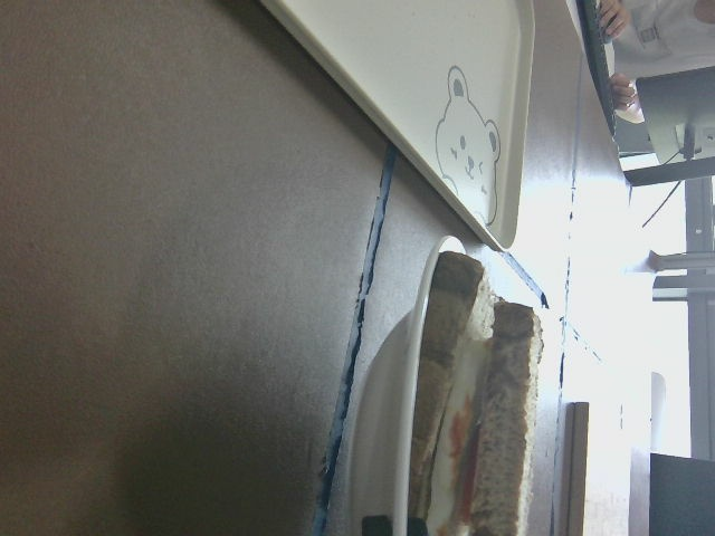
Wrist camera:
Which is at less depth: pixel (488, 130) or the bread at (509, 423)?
The bread at (509, 423) sits closer.
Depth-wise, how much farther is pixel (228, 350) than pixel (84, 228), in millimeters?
I'd say 42 mm.
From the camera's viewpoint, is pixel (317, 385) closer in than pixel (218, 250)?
No.
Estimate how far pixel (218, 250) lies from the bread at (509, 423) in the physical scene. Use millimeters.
Somewhere around 120 mm.
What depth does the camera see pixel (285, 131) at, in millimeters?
Roughly 226 mm from the viewpoint.
